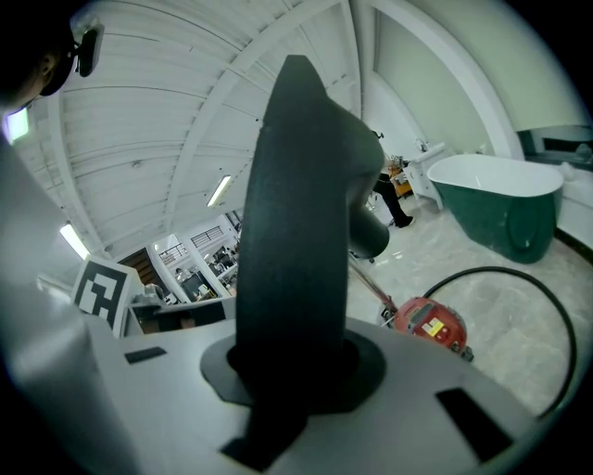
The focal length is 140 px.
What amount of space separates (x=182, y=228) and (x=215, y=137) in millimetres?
3102

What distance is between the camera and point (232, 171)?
3.152 meters

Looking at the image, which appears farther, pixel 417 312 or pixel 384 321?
pixel 384 321

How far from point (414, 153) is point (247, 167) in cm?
390.7

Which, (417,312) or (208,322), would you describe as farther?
(417,312)

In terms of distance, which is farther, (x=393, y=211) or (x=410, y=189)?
(x=410, y=189)

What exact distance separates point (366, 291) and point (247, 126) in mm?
3123

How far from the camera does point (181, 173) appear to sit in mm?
1916

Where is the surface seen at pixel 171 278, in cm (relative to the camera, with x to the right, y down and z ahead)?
(-348.1, 111.0, 302.4)

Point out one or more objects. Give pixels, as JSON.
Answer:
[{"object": "tall black nozzle", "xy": [298, 214]}]

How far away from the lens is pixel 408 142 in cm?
194.5

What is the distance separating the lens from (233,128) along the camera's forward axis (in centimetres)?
192.2

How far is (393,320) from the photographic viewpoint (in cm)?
46.3

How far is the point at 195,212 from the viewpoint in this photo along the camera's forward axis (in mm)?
3577

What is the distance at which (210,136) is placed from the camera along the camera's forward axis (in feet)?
5.844

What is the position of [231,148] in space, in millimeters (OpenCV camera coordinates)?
(-1338, -1819, 2385)

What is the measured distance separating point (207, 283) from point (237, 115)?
4200 millimetres

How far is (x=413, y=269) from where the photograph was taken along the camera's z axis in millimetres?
1045
